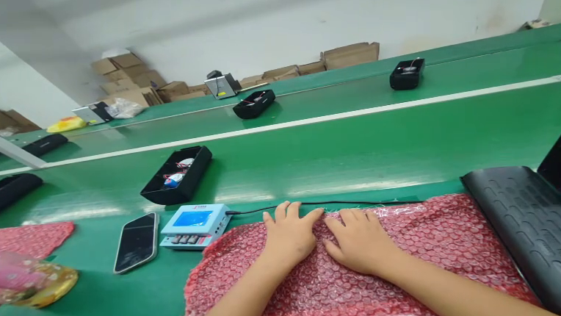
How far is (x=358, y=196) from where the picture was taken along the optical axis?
42.3 cm

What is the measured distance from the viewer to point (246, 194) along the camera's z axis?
1.813 feet

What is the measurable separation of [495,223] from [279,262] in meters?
0.29

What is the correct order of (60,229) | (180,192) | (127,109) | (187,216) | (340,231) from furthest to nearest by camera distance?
(127,109)
(60,229)
(180,192)
(187,216)
(340,231)

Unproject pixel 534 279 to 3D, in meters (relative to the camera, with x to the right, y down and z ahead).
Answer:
(0.265, 0.168, 0.208)

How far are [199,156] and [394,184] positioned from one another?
1.716ft

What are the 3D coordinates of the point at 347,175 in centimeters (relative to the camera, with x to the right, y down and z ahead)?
(14.8, 5.1, 49.1)

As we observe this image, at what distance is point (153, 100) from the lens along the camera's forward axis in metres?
3.26

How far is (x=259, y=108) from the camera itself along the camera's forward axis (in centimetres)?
99.1

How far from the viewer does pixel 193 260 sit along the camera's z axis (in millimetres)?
448

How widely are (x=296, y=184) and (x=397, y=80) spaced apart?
2.132 feet

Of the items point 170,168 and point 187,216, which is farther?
point 170,168

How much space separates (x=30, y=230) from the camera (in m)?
0.73

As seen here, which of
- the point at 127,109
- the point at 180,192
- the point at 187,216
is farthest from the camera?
the point at 127,109

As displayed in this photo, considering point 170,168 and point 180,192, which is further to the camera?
point 170,168

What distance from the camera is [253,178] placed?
0.61 metres

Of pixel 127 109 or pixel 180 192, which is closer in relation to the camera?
pixel 180 192

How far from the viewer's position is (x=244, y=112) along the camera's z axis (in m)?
0.98

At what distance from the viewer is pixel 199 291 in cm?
37.4

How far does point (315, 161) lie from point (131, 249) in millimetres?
445

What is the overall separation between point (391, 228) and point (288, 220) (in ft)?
0.54

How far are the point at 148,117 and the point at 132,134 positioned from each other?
0.770 ft

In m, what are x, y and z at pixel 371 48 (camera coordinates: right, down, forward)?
(1.093, -1.726, 2.623)
